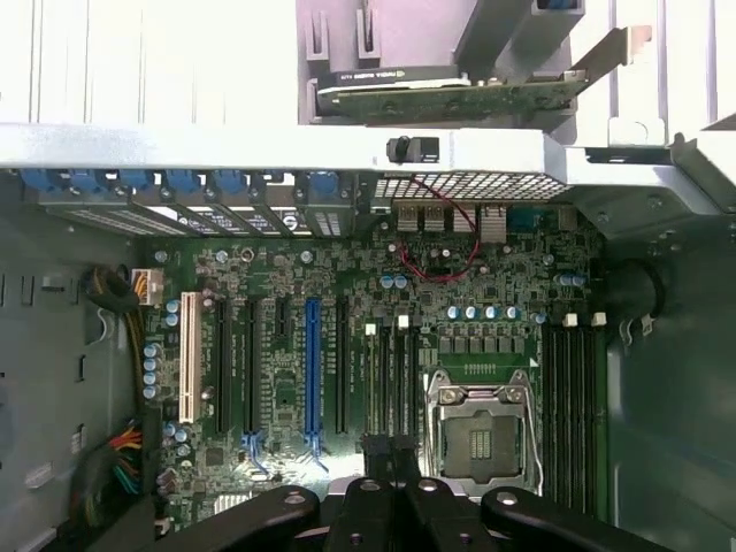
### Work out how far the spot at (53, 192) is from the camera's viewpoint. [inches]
About 8.0 inches.

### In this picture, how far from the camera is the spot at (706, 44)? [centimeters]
I'd estimate 35.5 centimeters.

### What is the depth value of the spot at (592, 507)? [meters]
The spot at (592, 507) sits about 0.311 meters away.

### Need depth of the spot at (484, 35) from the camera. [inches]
Around 11.7 inches.

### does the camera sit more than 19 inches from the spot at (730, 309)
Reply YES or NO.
NO

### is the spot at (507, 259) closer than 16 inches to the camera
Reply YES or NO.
YES

